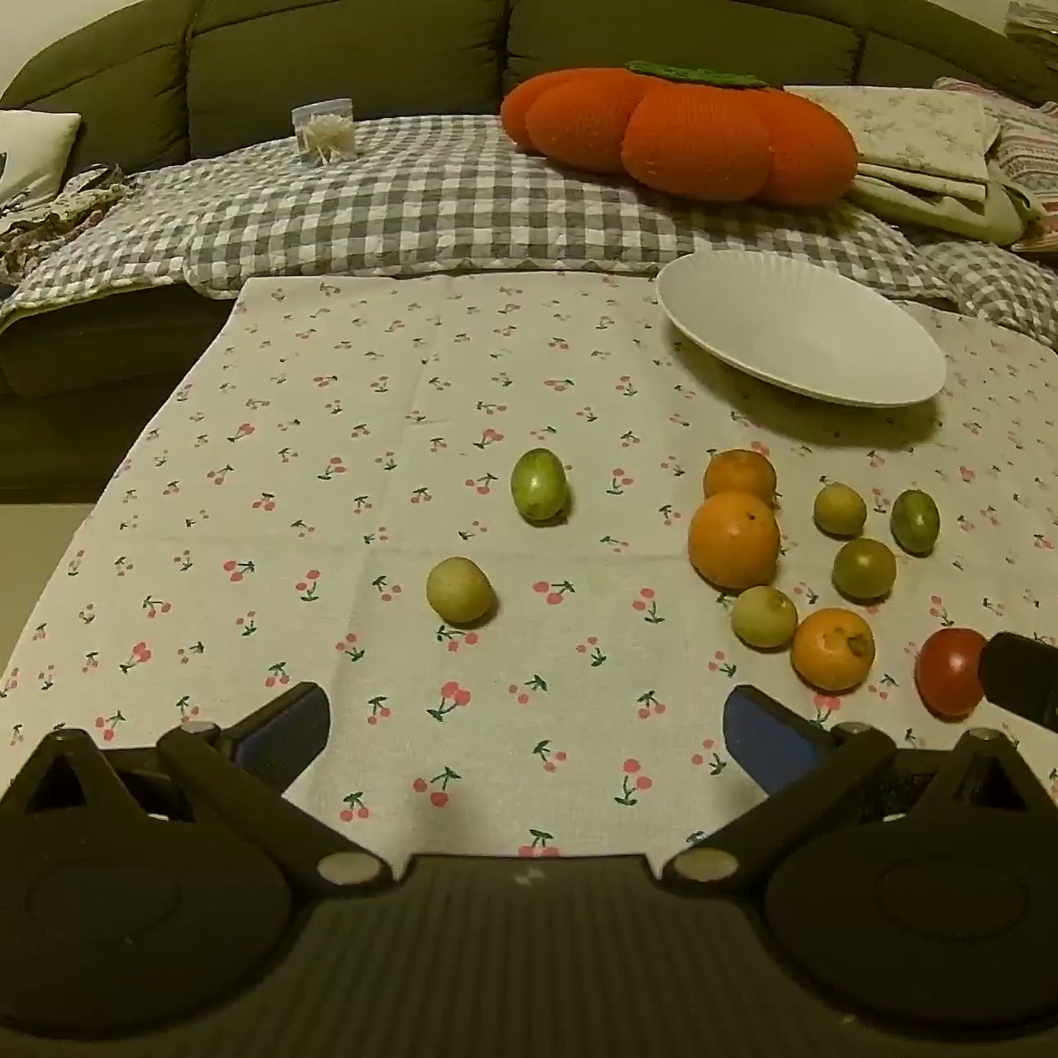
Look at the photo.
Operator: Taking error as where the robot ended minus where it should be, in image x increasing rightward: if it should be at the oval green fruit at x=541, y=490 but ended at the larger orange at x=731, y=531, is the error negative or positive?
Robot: Positive.
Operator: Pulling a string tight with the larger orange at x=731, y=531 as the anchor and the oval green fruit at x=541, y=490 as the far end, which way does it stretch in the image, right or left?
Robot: Left.
